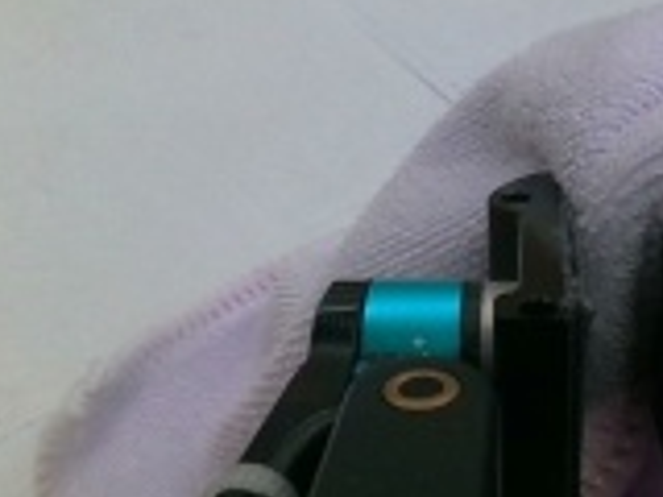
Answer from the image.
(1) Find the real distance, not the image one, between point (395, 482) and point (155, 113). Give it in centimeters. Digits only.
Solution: 17.9
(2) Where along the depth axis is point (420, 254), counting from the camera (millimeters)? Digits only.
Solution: 120
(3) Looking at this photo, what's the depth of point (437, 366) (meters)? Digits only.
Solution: 0.074
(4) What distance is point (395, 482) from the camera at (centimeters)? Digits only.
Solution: 6.2
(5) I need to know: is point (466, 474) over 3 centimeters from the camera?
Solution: yep
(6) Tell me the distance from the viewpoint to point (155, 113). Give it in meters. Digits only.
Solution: 0.228
